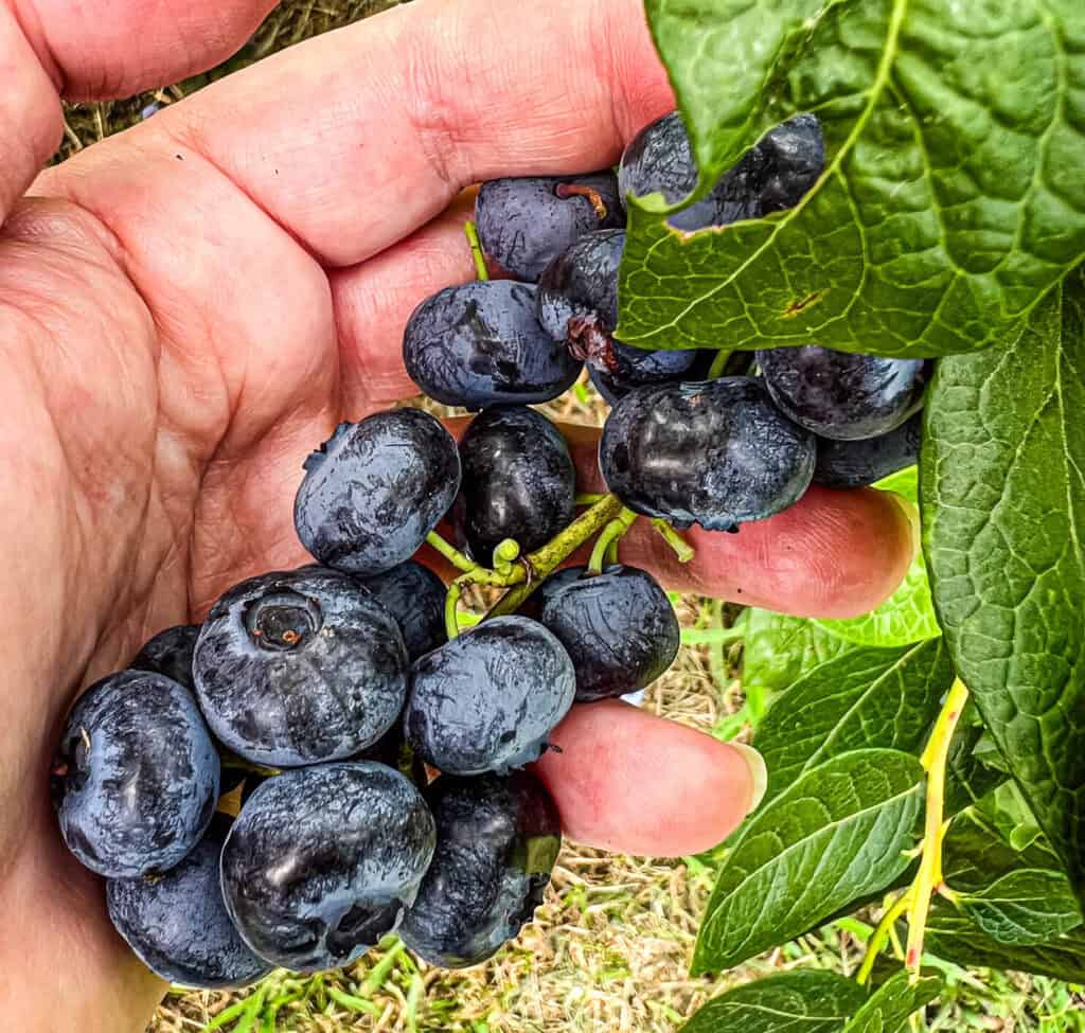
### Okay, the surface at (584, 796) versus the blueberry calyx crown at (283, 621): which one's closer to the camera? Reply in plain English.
Checking the surface at (584, 796) against the blueberry calyx crown at (283, 621), the one with less depth is the blueberry calyx crown at (283, 621).

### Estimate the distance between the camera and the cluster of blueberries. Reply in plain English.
From the viewpoint of this photo, the cluster of blueberries is 7.2 inches away.

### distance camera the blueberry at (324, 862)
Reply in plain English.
The distance from the camera to the blueberry at (324, 862) is 6.8 inches.

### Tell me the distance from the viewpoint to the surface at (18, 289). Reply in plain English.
In this image, the depth of the surface at (18, 289) is roughly 8.3 inches.

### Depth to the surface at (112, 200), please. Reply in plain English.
The surface at (112, 200) sits 9.2 inches from the camera.

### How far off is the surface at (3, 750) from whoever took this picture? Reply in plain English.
The surface at (3, 750) has a depth from the camera of 7.3 inches.

